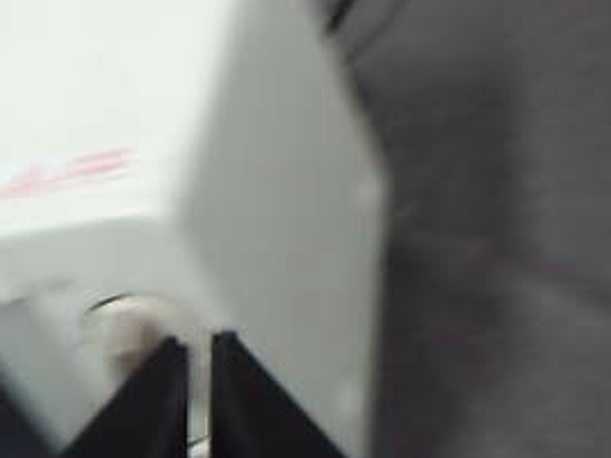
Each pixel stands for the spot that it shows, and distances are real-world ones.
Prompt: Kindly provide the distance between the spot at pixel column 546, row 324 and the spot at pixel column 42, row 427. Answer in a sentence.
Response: The distance of the spot at pixel column 546, row 324 from the spot at pixel column 42, row 427 is about 232mm.

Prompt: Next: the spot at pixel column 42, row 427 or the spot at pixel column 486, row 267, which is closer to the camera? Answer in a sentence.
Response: For the spot at pixel column 42, row 427 versus the spot at pixel column 486, row 267, closer to the camera is the spot at pixel column 42, row 427.

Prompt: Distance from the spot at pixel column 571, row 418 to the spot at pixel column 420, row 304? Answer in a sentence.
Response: The segment joining the spot at pixel column 420, row 304 and the spot at pixel column 571, row 418 has a length of 96mm.

